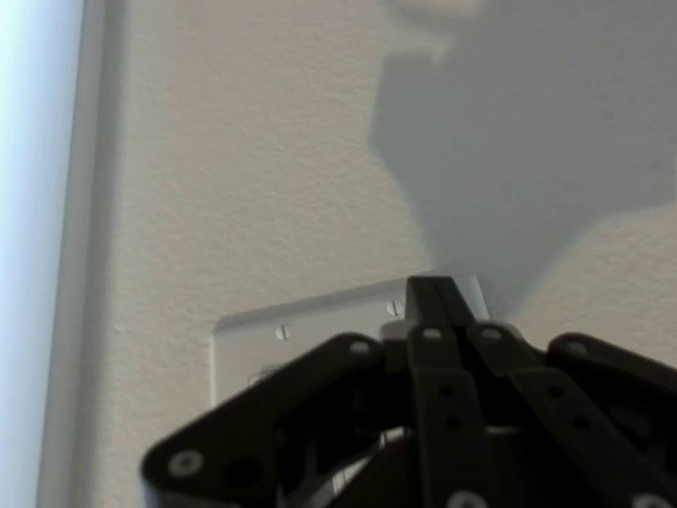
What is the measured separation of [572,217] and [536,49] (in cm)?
8.5

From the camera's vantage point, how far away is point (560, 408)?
9.2 cm

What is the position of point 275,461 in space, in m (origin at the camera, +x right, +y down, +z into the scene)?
(-0.011, 0.035, 0.088)

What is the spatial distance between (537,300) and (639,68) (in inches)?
4.42

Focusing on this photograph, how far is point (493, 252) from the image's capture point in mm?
207

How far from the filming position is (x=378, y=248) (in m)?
0.220

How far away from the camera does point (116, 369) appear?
229mm

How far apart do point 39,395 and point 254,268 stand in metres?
0.106

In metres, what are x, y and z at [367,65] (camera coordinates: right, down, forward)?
(0.014, -0.093, 0.257)

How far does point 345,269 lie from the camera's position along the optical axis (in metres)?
0.220

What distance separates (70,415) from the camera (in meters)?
0.224

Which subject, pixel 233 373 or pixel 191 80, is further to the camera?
pixel 191 80

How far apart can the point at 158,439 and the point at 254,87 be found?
175mm

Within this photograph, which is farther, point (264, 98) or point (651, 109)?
point (264, 98)

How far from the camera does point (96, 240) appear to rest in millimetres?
256

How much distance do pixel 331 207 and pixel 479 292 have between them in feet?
0.245

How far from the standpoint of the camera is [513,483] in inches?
3.27

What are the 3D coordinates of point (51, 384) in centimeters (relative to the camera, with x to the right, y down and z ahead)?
(-12.4, 5.7, 22.3)

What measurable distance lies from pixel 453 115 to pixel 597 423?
0.565 feet

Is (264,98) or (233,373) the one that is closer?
(233,373)

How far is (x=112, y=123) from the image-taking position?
11.19 inches
